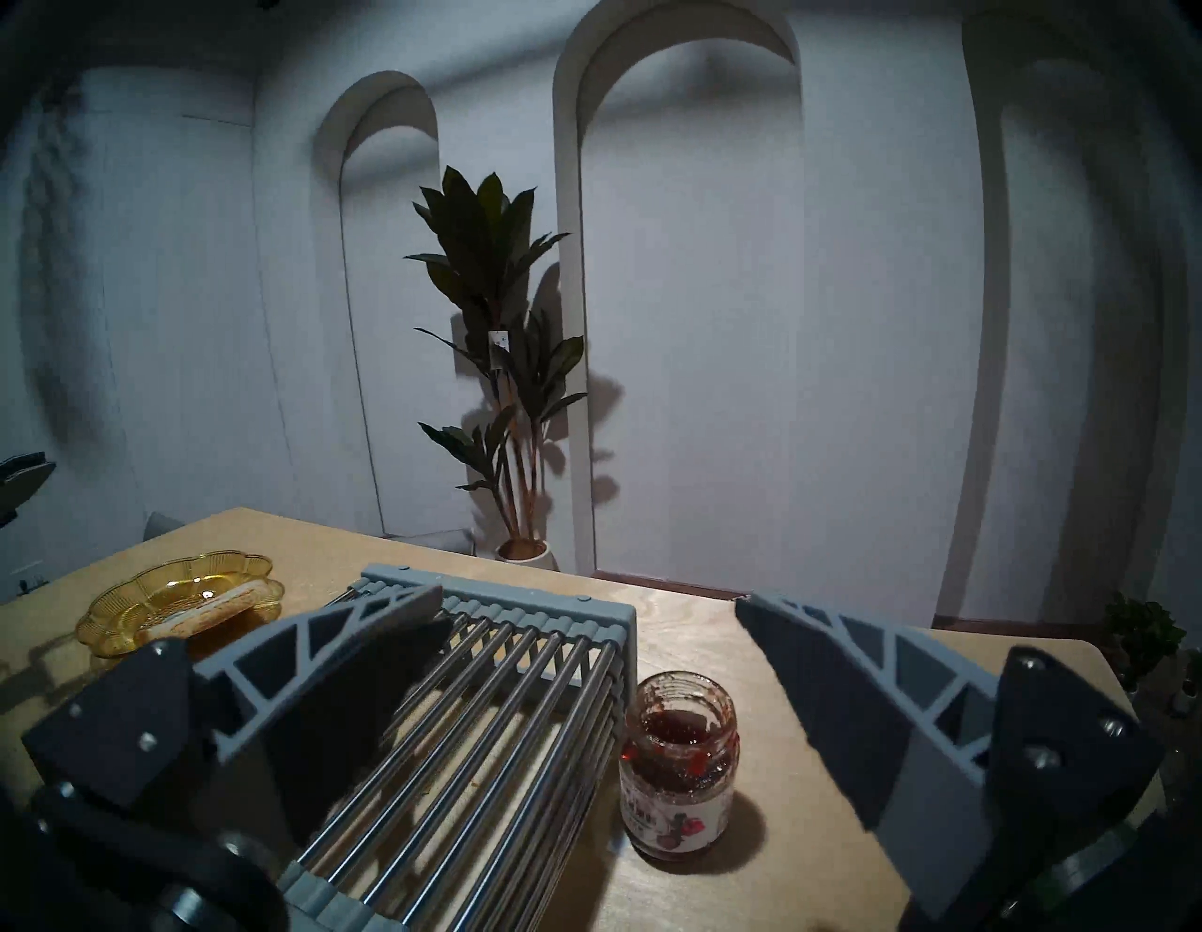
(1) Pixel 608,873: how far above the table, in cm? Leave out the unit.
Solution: 0.0
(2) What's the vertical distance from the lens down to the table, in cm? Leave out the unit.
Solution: 25.1
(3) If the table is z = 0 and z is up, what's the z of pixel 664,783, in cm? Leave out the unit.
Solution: 7.0
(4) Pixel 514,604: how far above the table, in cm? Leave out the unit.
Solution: 8.4
